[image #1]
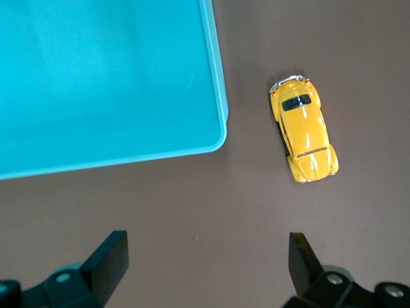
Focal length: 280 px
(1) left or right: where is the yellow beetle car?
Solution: Right.
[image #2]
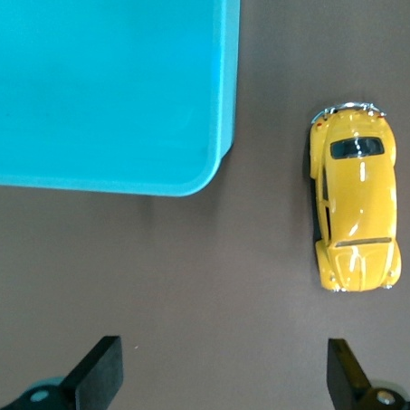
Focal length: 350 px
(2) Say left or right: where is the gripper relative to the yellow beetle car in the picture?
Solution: Left.
